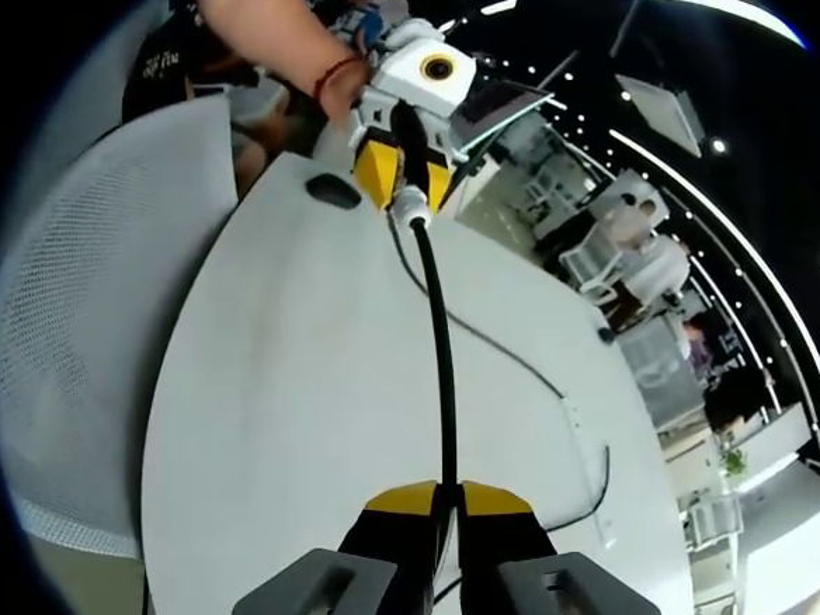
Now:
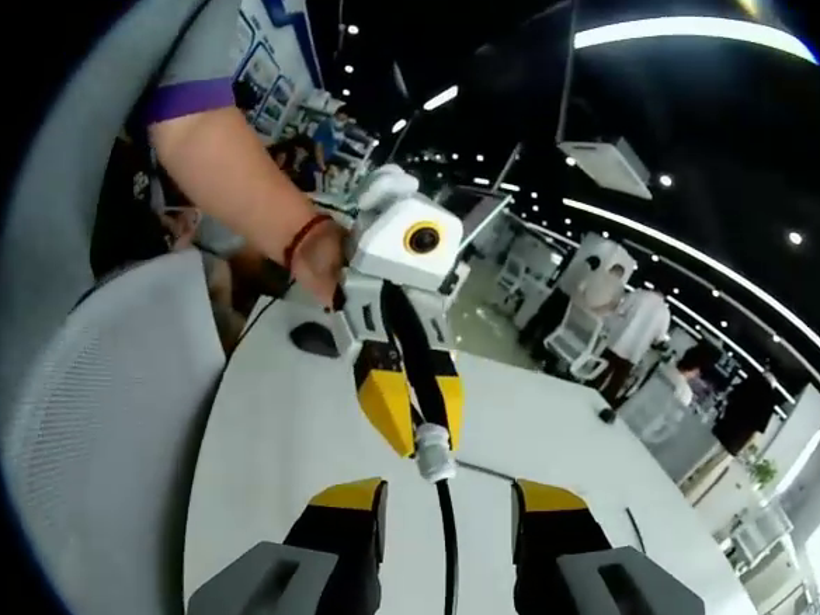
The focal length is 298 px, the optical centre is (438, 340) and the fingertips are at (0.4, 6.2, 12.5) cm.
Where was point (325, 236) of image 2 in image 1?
[352, 72]
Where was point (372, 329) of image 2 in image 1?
[379, 121]
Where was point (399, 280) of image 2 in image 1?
[412, 100]
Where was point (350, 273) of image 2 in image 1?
[369, 88]
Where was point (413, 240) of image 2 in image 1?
[428, 68]
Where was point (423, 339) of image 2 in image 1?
[423, 139]
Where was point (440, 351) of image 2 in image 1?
[436, 151]
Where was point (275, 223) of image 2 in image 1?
[311, 62]
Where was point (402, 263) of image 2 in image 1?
[416, 85]
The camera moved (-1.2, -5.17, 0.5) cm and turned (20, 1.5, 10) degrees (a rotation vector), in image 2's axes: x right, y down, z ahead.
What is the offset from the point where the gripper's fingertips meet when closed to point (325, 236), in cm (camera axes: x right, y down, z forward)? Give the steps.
Same point in image 1: (352, 72)
Lens distortion: too large to triangulate
Depth ≈ 23.3 cm
Right of the camera ≈ -9.8 cm
Down from the camera ≈ -9.0 cm
Offset = (right, down, depth) − fingertips = (-9.8, -9.0, 23.3) − (0.4, 6.2, 12.5) = (-10.2, -15.2, 10.8) cm
Between the fingers? no
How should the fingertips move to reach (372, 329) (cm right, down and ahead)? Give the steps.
Same point in image 1: (379, 121)
Lens distortion: too large to triangulate
Depth ≈ 18.2 cm
Right of the camera = (x − centre x) × depth / focal length = (372 − 438) × 18.2 / 298 = -4.0 cm
Down from the camera = (y − centre y) × depth / focal length = (329 − 340) × 18.2 / 298 = -0.7 cm
Offset = (right, down, depth) − fingertips = (-4.0, -0.7, 18.2) − (0.4, 6.2, 12.5) = (-4.4, -6.9, 5.7) cm
Between the fingers? no
